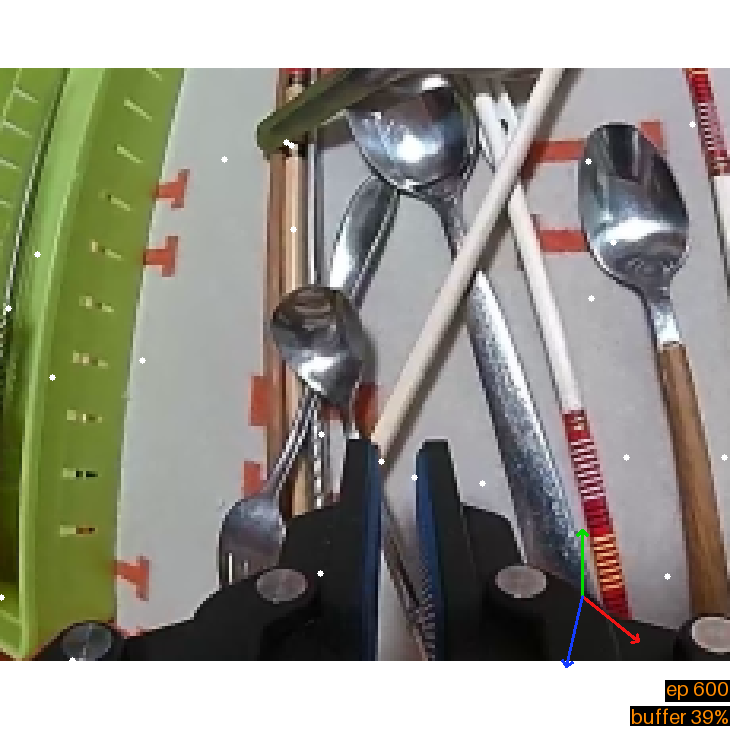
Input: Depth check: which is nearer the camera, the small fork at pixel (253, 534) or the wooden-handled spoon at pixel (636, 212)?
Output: the wooden-handled spoon
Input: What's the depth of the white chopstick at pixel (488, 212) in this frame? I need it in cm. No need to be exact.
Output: approx. 17 centimeters
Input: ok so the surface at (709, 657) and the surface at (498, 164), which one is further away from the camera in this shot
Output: the surface at (498, 164)
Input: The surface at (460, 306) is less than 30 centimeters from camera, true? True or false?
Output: true
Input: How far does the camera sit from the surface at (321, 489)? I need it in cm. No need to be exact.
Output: approx. 18 centimeters
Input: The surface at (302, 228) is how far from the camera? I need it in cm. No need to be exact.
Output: approx. 20 centimeters
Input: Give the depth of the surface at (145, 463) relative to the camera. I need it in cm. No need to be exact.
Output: approx. 22 centimeters
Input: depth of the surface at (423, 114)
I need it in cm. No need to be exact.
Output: approx. 18 centimeters
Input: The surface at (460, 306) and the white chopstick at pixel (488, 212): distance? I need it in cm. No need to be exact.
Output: approx. 3 centimeters
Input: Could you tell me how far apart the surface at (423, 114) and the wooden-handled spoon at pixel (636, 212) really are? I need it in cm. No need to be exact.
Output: approx. 7 centimeters
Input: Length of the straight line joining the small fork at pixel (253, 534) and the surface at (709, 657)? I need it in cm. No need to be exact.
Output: approx. 13 centimeters
